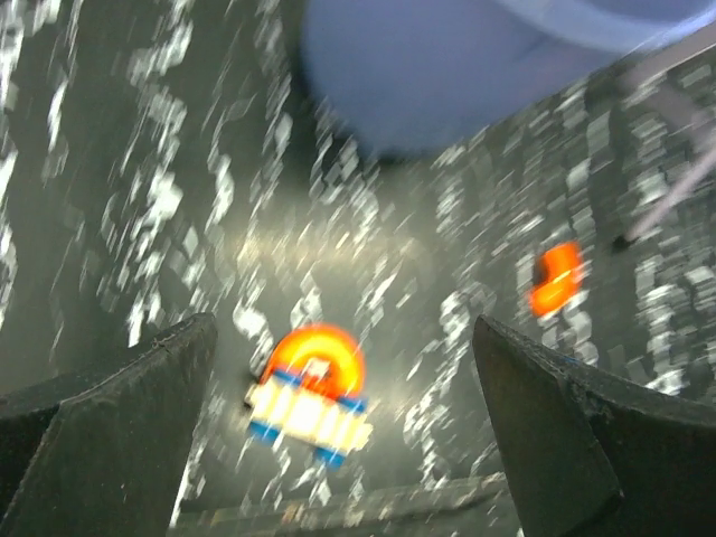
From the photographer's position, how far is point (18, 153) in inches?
14.57

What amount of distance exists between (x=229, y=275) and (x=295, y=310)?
0.235 ft

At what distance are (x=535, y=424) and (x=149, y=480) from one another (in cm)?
9.0

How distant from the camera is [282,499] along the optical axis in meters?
0.414

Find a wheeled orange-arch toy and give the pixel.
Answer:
(311,387)

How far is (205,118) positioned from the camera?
420 mm

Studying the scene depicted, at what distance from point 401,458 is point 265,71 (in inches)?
16.55

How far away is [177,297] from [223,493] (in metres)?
0.185

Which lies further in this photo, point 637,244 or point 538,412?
point 637,244

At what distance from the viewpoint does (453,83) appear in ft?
0.920

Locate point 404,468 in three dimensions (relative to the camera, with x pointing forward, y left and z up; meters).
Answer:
(0.453, -0.057, -0.204)

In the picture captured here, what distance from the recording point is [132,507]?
9.2 centimetres

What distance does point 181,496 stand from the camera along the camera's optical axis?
1.271ft

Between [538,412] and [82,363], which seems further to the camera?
[82,363]

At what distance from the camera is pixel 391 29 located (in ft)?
0.885

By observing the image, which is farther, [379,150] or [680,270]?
[680,270]

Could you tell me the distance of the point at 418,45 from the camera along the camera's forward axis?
0.866 feet

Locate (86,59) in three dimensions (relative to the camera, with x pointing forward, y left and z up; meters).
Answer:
(0.392, 0.238, 0.192)
